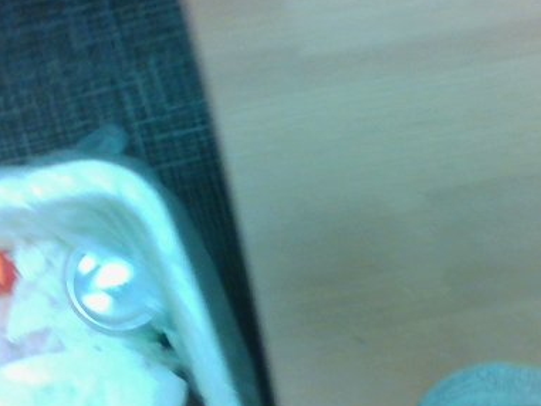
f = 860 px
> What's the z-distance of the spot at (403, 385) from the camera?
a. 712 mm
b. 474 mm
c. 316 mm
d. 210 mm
c
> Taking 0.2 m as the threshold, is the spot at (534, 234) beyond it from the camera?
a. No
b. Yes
b
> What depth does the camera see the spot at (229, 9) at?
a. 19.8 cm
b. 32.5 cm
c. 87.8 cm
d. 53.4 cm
b
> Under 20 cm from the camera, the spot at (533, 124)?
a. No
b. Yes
a
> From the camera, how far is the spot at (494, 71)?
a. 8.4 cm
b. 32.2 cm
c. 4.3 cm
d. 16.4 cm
b
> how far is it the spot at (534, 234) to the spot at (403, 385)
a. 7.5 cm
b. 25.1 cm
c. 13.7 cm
a
